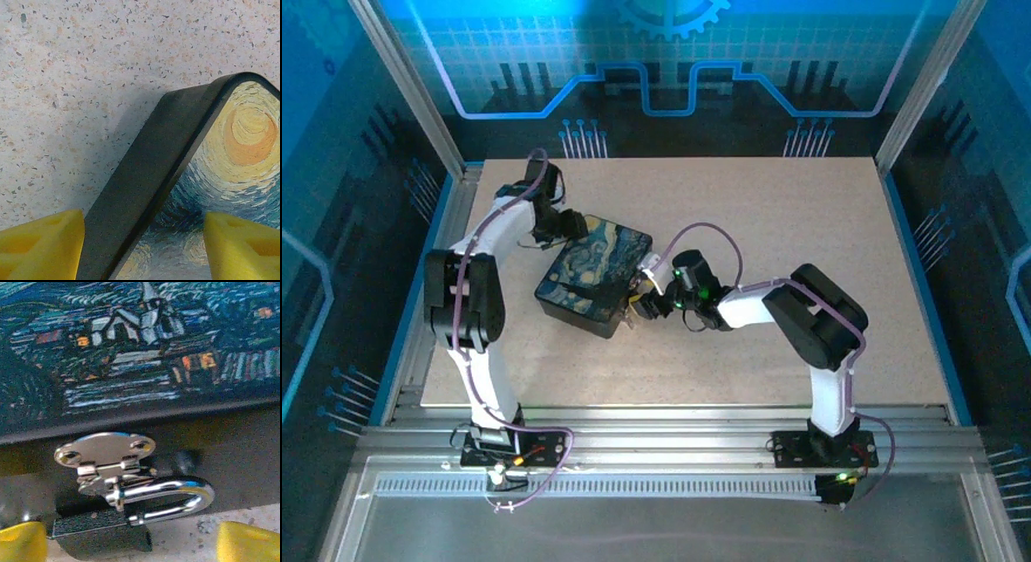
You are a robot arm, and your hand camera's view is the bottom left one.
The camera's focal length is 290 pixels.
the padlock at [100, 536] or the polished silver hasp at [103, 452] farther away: the padlock
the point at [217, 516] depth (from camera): 13.2 cm
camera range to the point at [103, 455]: 7.9 cm
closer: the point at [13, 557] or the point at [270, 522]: the point at [13, 557]
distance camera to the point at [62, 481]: 8.6 cm
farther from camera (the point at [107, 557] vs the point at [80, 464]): the point at [107, 557]
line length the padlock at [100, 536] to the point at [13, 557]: 3.7 cm
